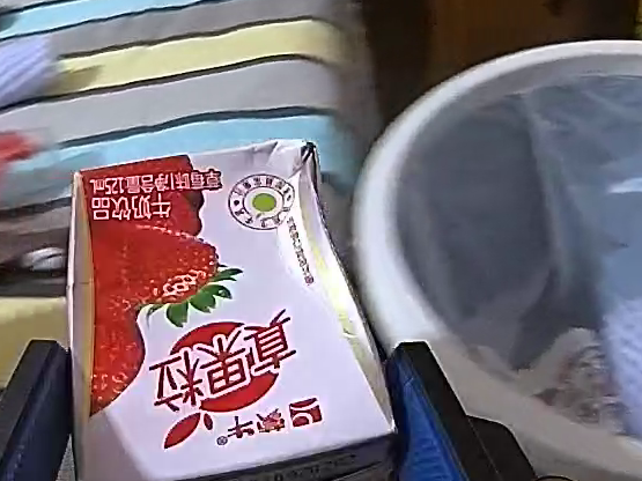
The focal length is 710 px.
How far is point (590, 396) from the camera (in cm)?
27.4
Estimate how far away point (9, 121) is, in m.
0.386
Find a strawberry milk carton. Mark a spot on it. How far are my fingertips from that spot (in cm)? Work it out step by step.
Where the fingertips would meet: pixel (223, 378), depth: about 12.9 cm
Strawberry milk carton: pixel (234, 405), depth: about 10.5 cm
Ahead = object depth - fingertip depth = 10.5 - 12.9 = -2.4 cm
Right of the fingertips: about 0.1 cm
Down from the fingertips: about -0.3 cm
Straight-line distance = sqrt(ahead^2 + right^2 + down^2) = sqrt((-2.4)^2 + 0.1^2 + (-0.3)^2) = 2.4 cm
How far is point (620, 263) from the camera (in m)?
0.346
